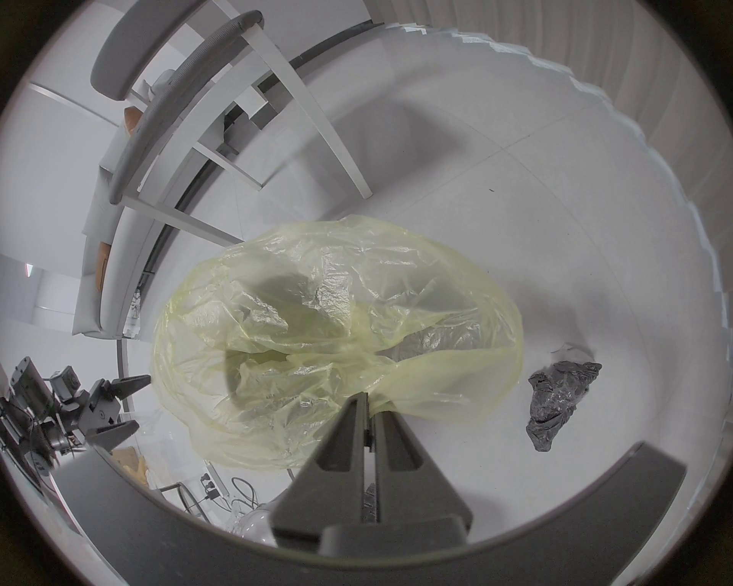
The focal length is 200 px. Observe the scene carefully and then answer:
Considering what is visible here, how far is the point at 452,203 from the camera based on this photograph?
392 millimetres

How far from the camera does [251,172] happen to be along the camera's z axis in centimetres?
74.0

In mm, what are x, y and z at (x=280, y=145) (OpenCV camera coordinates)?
(-372, -645, 698)

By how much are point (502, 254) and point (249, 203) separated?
860 mm

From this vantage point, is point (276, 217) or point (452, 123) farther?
point (276, 217)

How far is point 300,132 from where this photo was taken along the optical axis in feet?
2.168

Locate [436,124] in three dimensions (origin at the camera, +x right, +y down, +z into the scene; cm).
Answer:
(20.5, -48.3, 44.0)

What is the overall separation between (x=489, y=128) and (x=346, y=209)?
46.0cm

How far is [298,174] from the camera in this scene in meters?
0.599

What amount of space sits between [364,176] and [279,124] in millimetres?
737

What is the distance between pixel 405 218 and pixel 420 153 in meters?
0.205

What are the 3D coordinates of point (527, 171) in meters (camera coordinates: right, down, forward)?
(0.381, -0.285, 0.332)

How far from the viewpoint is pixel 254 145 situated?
2.638 ft

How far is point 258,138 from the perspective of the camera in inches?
31.83

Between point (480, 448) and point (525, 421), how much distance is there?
0.101 meters

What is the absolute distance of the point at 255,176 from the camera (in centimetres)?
71.4

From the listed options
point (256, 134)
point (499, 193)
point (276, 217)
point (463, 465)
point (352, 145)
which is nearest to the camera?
point (463, 465)

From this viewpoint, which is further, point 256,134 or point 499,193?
point 256,134

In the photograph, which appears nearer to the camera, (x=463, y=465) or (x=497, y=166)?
(x=463, y=465)

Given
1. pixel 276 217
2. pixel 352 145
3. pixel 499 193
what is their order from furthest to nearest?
pixel 276 217 → pixel 352 145 → pixel 499 193

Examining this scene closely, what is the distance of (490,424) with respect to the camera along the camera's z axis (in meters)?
0.291

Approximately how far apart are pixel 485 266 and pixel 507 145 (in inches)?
13.64

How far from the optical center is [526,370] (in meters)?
0.287
